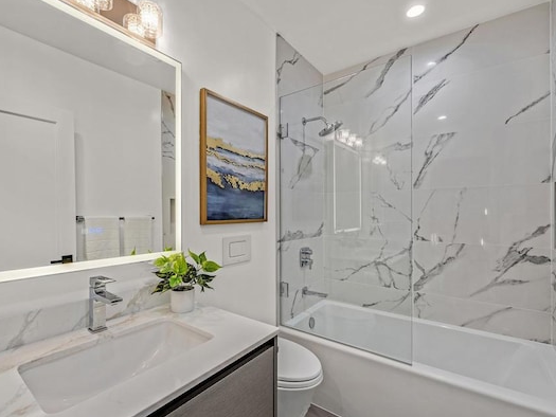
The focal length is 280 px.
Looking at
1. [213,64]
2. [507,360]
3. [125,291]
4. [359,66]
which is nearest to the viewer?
[125,291]

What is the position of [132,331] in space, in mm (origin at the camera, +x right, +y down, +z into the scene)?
(-540, 456, 1002)

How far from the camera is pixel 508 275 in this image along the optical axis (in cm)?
201

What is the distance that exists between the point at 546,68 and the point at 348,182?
4.50ft

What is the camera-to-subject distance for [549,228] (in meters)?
1.92

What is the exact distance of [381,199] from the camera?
2.16 meters

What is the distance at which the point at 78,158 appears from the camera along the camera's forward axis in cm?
100

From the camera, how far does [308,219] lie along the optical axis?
2.32m

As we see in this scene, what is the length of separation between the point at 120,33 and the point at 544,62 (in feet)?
8.09

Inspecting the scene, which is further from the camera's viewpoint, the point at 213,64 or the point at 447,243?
the point at 447,243

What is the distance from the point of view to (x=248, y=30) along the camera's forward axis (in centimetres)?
180

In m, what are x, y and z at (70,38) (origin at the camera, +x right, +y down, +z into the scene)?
(-0.75, -0.61, 0.98)

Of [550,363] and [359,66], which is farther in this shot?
[359,66]

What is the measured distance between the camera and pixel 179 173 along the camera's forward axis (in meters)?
1.34

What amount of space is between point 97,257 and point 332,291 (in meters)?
1.79

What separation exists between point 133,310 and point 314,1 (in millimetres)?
1987

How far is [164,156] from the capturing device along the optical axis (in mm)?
1296

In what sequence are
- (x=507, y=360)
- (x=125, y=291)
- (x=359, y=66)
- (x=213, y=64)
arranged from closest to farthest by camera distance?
(x=125, y=291)
(x=213, y=64)
(x=507, y=360)
(x=359, y=66)

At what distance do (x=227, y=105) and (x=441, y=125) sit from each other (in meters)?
1.60

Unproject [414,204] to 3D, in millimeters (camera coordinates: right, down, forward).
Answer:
(1035, -26, 2262)

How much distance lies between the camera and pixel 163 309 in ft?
3.92

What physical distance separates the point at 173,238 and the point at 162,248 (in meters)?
0.07

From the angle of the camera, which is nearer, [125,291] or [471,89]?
[125,291]
